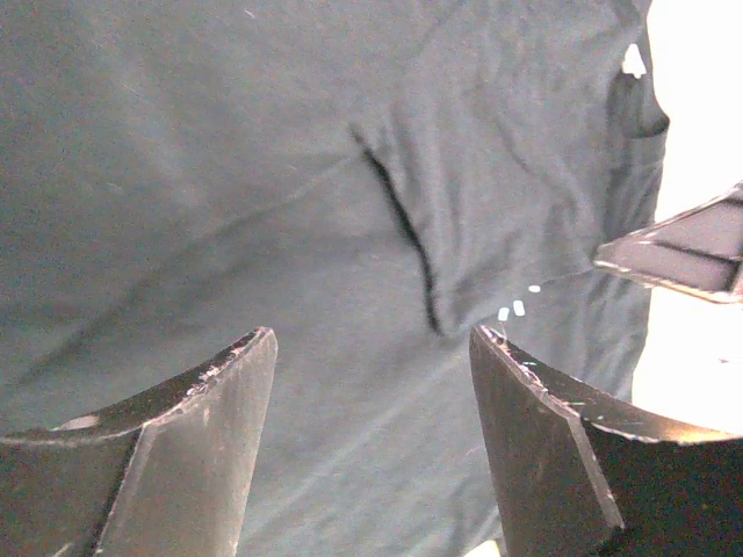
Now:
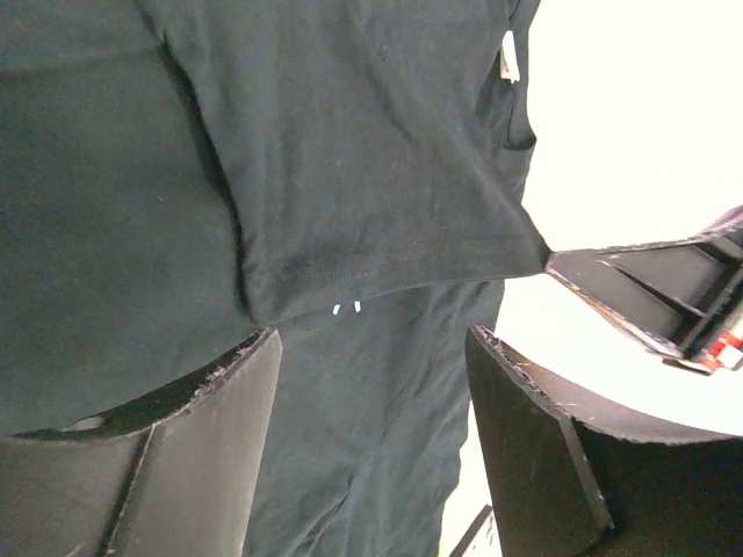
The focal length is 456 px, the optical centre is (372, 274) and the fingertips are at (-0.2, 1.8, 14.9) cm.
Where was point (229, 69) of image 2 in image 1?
[410, 154]
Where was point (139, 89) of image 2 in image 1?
[354, 184]
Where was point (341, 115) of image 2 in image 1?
[482, 162]
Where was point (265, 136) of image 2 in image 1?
[437, 194]
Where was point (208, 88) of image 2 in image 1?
[398, 172]
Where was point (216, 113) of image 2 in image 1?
[405, 188]
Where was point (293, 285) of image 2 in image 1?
[466, 302]
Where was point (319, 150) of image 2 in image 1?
[472, 192]
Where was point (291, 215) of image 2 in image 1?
[459, 247]
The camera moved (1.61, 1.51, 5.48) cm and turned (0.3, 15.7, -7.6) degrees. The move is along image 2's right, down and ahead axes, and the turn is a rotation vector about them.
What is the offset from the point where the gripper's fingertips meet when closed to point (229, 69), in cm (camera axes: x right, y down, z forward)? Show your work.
Match in image 1: (410, 154)
Lens distortion: small
Without the rotation = (410, 154) rotated by (-0.3, -15.7, 7.6) degrees = (300, 153)
Shift in y = 153 - 69 = 84 px
Pixels from centre = 153 - 274 = -121 px
Depth = (focal length * move down - pixels from centre * move ahead) / shift = (456 * 1.51 - (-121) * 5.48) / 84 = (688.56 - (-663.08)) / 84 = 1351.64 / 84 = 16.1 cm
Right of the camera = (x - centre x) * depth / focal length = (229 - 372) * 16.1 / 456 = -5.0 cm
Down from the camera = (y - centre y) * depth / focal length = (69 - 274) * 16.1 / 456 = -7.2 cm
From the fingertips = (right, down, depth) - fingertips = (-5.0, -7.2, 16.1) - (-0.2, 1.8, 14.9) = (-4.8, -9.0, 1.2) cm
Would closing now pinch that exact spot? no
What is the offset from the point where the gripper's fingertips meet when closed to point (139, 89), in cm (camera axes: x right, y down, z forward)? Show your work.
Match in image 1: (354, 184)
Lens distortion: small
Without the rotation = (354, 184) rotated by (-0.3, -15.7, 7.6) degrees = (238, 172)
Shift in x = 238 - 139 = 99 px
Pixels from centre = 238 - 372 = -134 px
Depth = (focal length * move right - pixels from centre * move ahead) / shift = (456 * 1.61 - (-134) * 5.48) / 99 = (734.16 - (-734.32)) / 99 = 1468.48 / 99 = 14.8 cm
Right of the camera = (x - centre x) * depth / focal length = (139 - 372) * 14.8 / 456 = -7.6 cm
Down from the camera = (y - centre y) * depth / focal length = (89 - 274) * 14.8 / 456 = -6.0 cm
From the fingertips = (right, down, depth) - fingertips = (-7.6, -6.0, 14.8) - (-0.2, 1.8, 14.9) = (-7.4, -7.8, -0.1) cm
Would closing now pinch that exact spot? no
